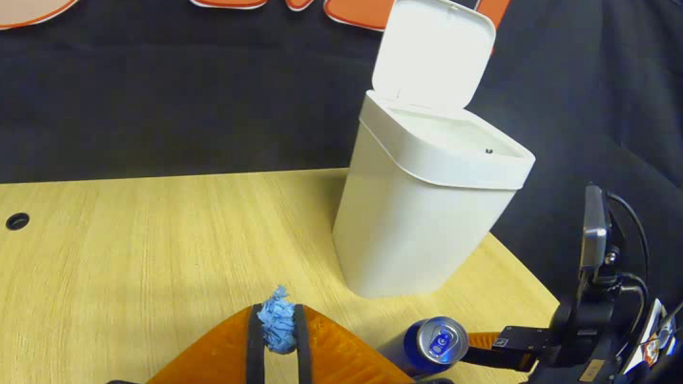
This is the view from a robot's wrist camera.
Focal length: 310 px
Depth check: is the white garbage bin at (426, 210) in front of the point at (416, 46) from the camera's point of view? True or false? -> true
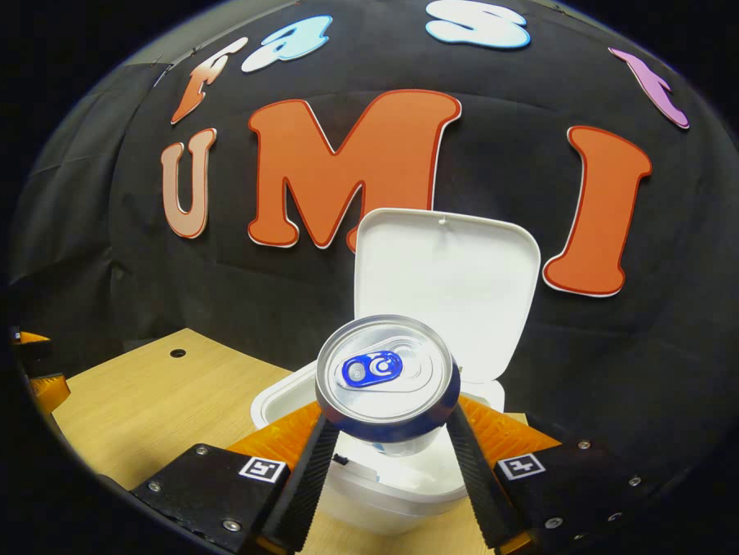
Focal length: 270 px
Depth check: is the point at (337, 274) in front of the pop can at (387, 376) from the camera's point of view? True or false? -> false
